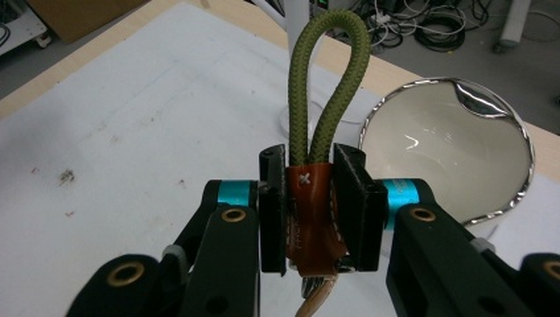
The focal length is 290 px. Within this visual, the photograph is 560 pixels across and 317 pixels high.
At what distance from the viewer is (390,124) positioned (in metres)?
0.271

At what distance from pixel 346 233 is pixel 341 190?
0.013m

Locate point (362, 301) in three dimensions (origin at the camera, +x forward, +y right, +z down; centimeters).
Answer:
(26.0, 7.5, 13.1)

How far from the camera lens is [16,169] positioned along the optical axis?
0.378 m

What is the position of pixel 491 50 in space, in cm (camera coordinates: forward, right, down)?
(124.9, 93.0, -47.0)

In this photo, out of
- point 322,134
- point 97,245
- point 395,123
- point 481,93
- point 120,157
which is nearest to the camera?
point 322,134

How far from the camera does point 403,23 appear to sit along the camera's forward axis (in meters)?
1.383

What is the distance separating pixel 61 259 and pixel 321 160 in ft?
1.126

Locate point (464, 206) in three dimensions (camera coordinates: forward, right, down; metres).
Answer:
(0.235, 0.152, 0.040)

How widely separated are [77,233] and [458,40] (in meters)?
1.556

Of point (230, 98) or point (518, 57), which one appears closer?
point (230, 98)

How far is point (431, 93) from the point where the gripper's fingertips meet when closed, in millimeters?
189

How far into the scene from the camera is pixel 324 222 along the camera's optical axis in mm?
97

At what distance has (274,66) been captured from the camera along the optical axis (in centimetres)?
42.2

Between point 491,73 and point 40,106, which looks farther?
point 491,73

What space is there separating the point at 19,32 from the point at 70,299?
1.923m

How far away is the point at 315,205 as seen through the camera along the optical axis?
0.096 metres

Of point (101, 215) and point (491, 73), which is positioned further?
point (491, 73)

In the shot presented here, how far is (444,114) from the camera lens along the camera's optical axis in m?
0.252

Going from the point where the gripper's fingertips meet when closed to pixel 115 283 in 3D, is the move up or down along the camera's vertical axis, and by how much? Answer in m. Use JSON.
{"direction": "down", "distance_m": 0.016}

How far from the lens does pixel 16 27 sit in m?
1.561

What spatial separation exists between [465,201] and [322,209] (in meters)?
0.205

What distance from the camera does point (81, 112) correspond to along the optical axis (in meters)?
0.418

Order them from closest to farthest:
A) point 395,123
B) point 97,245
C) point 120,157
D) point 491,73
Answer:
point 395,123, point 97,245, point 120,157, point 491,73

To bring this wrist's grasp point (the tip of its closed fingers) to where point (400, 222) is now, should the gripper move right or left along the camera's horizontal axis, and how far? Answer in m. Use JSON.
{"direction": "right", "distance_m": 0.020}

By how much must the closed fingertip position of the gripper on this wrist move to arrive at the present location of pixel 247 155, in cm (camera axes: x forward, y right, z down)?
(23.8, -4.8, -1.0)

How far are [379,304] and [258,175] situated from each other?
17.9cm
